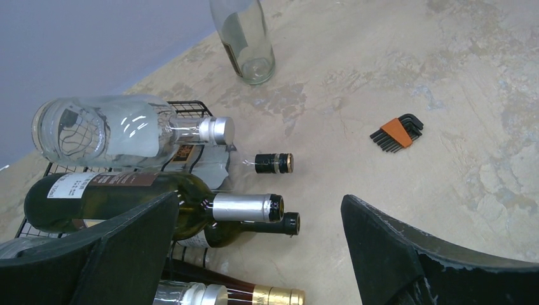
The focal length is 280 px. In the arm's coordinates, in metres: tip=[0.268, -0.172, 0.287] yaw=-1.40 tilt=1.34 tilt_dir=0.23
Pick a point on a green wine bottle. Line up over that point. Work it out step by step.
Green wine bottle: at (74, 199)
Where the gripper would land: (307, 261)
Gap right in the picture ≈ -0.229 m
Gap up in the picture ≈ 0.044 m
Picture right, in the arm's axes = (cos(yaw), sin(yaw)) = (cos(-1.40), sin(-1.40)) = (0.170, -0.985)
Picture up, in the arm's axes = (-sin(yaw), cos(yaw)) = (0.985, 0.170)
Move = gap right × picture right + gap up × picture up = -0.229 × (0.170, -0.985) + 0.044 × (0.985, 0.170) = (0.004, 0.233) m
New position = tip + move = (0.268, -0.172) + (0.004, 0.233) = (0.272, 0.061) m
Length of the move = √(0.004² + 0.233²) = 0.233 m
Already lined up (within 0.02 m)? 0.233 ≥ 0.02, so no
